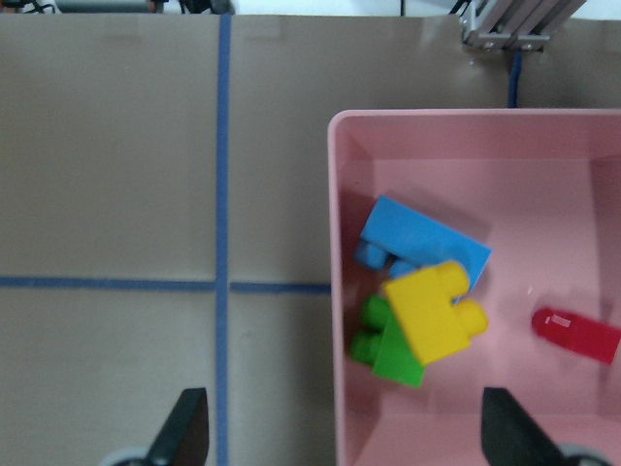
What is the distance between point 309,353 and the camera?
1.245ft

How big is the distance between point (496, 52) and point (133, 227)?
34.3cm

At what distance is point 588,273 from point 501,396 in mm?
292

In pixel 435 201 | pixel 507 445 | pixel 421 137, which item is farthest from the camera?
pixel 435 201

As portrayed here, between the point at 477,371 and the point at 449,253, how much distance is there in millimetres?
109

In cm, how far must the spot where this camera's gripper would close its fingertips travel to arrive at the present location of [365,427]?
22.0

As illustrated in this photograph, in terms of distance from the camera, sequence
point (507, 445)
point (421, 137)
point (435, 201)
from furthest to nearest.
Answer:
point (435, 201), point (421, 137), point (507, 445)

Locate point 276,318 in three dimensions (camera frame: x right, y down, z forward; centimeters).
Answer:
(-3.1, 7.1, 38.1)

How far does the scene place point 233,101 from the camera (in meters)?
0.39

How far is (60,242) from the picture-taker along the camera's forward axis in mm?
388

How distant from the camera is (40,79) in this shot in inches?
15.40

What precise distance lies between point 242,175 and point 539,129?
9.02 inches

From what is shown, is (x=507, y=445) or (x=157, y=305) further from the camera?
(x=157, y=305)

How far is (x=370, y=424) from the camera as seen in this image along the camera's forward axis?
362 mm

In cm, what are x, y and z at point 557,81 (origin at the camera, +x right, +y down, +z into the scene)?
(20.6, -13.0, 37.9)

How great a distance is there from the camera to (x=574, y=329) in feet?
1.11

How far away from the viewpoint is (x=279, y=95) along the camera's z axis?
38.5cm

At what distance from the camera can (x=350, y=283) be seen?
376 millimetres

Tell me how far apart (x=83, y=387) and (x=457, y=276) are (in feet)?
1.06

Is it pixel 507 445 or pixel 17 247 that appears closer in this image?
pixel 507 445

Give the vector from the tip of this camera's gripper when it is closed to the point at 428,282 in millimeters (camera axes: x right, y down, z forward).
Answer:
(69, -24, 156)

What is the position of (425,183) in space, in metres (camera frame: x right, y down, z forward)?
(0.094, -0.044, 0.378)

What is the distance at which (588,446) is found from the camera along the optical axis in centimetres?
32.4

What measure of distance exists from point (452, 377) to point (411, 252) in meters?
0.12

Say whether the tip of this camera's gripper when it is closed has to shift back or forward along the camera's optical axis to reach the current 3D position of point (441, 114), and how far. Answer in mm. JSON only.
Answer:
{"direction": "forward", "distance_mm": 118}

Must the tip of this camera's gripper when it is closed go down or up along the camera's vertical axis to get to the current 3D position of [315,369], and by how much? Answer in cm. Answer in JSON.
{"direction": "down", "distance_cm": 5.6}
